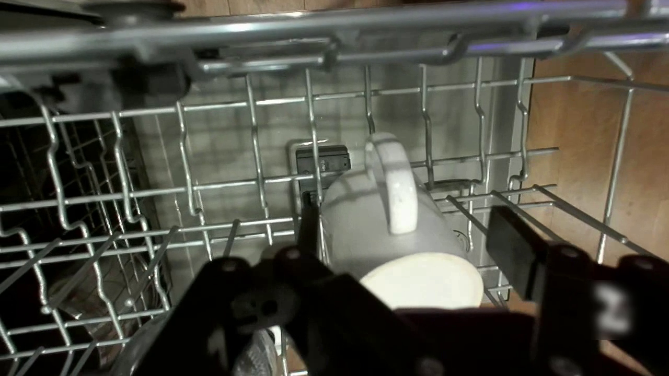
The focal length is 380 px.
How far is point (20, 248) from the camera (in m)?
0.273
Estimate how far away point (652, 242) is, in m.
1.065
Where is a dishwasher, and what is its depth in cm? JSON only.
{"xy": [149, 98], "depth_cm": 10.6}
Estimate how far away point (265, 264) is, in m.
0.116
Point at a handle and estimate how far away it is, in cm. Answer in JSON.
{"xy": [387, 161], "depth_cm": 19.6}
